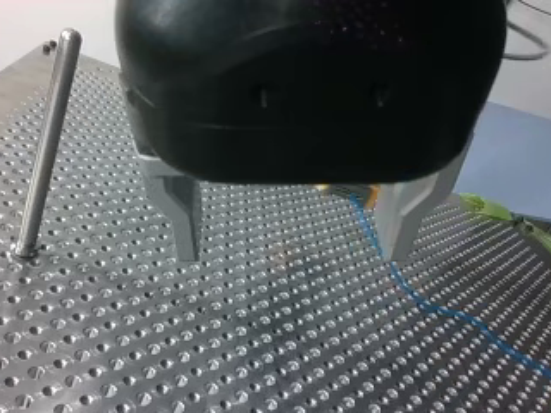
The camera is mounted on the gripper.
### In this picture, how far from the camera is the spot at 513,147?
115.7 centimetres

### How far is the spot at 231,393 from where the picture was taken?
32.5 centimetres

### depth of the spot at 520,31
144.6 centimetres

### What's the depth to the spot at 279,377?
35.4 centimetres

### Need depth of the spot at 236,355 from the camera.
35.6 centimetres

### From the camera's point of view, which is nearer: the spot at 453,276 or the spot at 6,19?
the spot at 453,276

